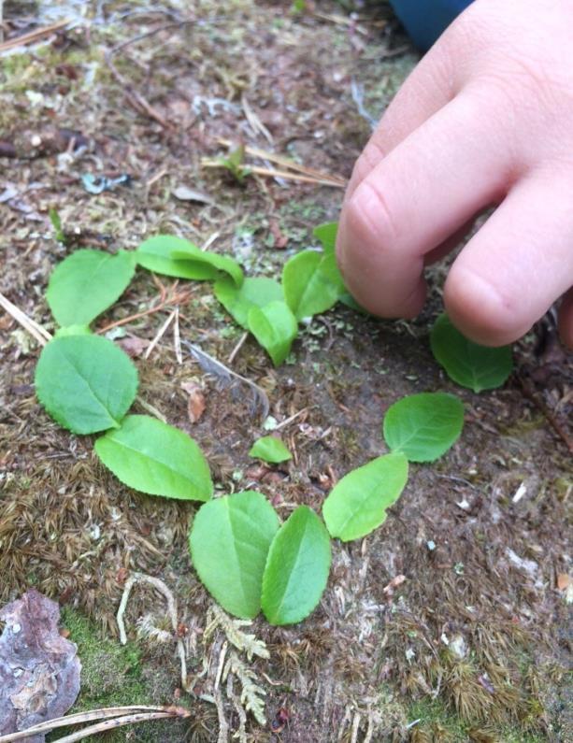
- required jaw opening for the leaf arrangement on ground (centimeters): 8
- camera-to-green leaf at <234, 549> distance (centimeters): 16
